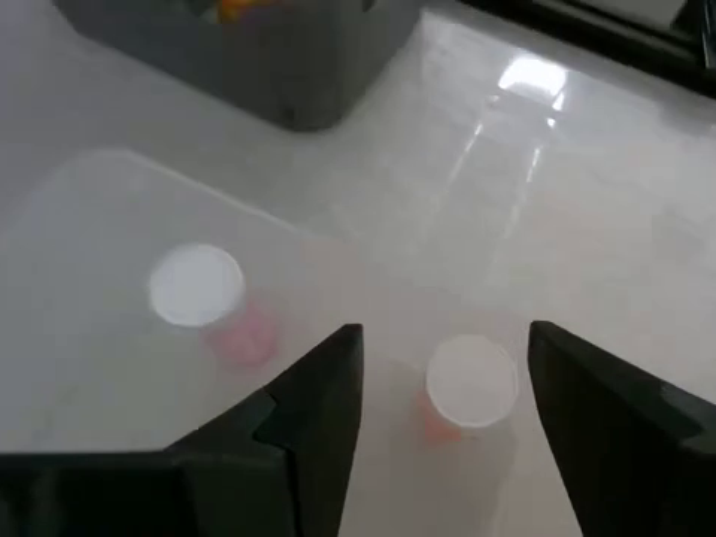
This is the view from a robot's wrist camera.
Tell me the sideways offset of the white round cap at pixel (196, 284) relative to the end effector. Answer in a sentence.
With respect to the gripper tips, the lateral displacement of the white round cap at pixel (196, 284) is 7.5 centimeters left.
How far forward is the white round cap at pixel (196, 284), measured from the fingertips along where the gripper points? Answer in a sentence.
Along the gripper's pointing direction, the white round cap at pixel (196, 284) lies ahead of the fingertips by 4.0 centimeters.
